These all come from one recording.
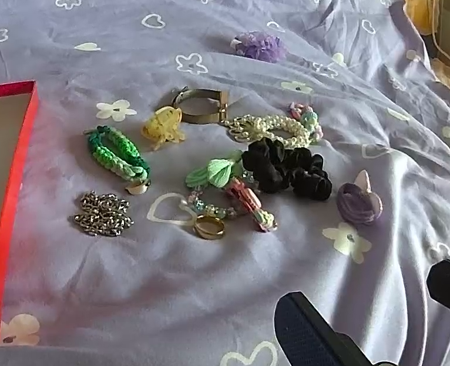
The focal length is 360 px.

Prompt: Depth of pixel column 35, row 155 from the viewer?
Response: 290 mm

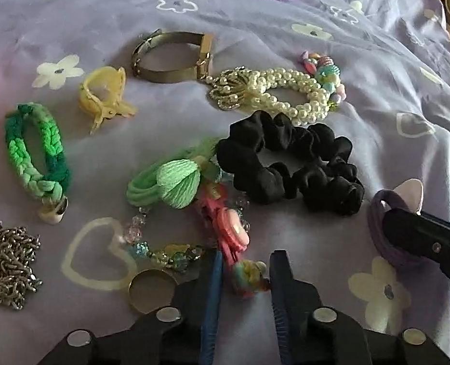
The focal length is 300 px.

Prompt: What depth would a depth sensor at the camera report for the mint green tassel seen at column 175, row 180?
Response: 129 mm

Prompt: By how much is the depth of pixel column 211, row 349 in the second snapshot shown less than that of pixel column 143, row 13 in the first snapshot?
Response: 473 mm

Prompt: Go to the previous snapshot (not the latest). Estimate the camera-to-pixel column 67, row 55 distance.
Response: 420 mm

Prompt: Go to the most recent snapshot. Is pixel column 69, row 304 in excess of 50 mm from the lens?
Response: yep

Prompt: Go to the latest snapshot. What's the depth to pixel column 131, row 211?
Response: 142 mm

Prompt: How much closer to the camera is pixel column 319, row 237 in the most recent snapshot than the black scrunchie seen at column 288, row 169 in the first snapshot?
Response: 181 mm

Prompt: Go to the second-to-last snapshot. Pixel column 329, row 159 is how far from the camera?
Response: 363 mm

